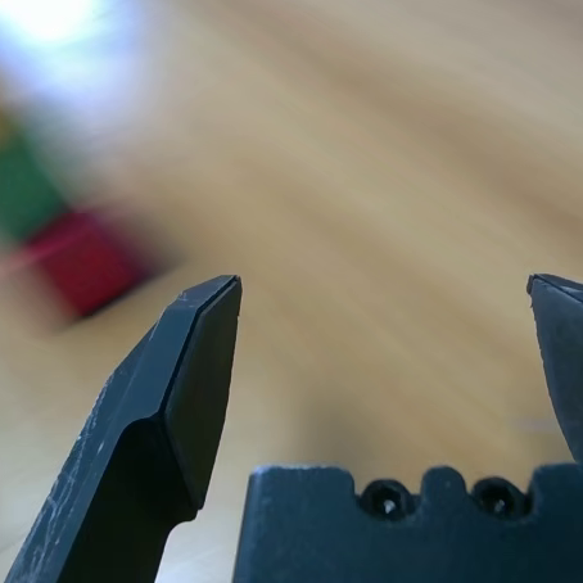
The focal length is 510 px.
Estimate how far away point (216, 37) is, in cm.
32.3
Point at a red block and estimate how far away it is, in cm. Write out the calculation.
Position in the image: (77, 254)
Edges: (55, 288), (115, 234)
Span in the image = sqrt((115 - 55)^2 + (288 - 234)^2) = 81 px
Physical span ≈ 3.0 cm
Distance = focal length * physical span / span in the image = 510 * 3.0 / 81 = 18.9 cm
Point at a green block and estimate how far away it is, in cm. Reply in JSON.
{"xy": [3, 185], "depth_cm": 24.7}
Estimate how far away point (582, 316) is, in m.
0.098
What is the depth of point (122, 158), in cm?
25.7
